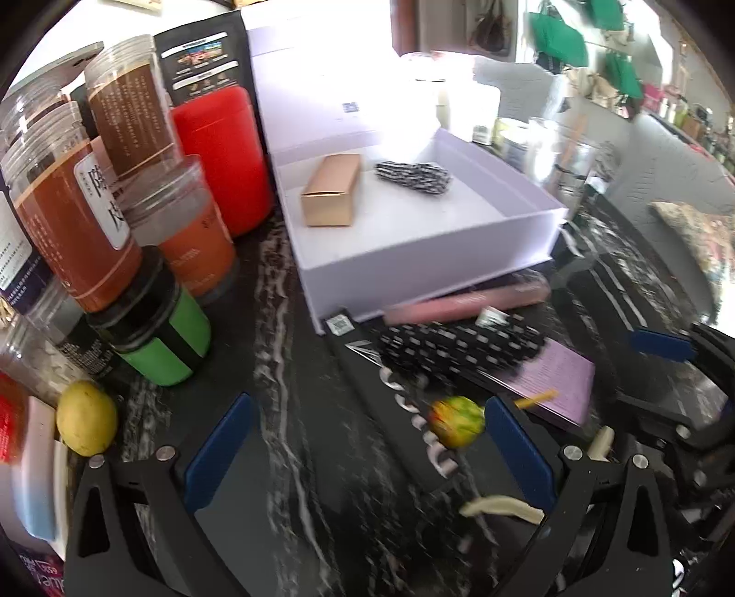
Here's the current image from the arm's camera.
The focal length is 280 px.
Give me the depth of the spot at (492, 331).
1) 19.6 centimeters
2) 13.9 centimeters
2
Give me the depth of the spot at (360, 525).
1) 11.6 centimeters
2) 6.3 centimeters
1
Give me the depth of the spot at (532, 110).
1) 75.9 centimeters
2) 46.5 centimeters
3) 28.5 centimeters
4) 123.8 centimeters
2
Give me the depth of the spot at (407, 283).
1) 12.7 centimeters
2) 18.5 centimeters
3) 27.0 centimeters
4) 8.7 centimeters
2
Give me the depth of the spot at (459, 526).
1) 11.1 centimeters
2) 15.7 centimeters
1
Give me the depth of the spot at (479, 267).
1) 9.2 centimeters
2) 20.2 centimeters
2
